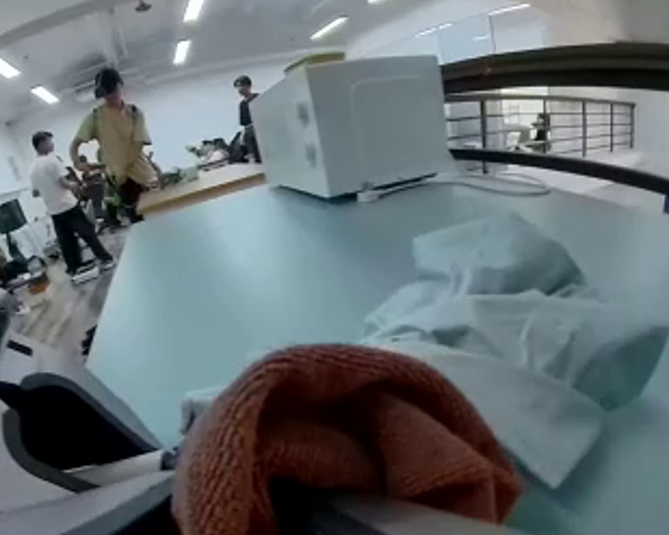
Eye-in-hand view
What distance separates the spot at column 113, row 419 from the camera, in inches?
5.0 in
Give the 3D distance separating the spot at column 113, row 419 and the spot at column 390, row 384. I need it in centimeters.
13.6 cm
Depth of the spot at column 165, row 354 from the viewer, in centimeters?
26.6 cm
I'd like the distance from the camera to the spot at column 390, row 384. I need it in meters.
0.104 m
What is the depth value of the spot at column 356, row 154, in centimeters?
63.3 cm
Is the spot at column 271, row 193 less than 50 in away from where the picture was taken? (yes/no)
yes
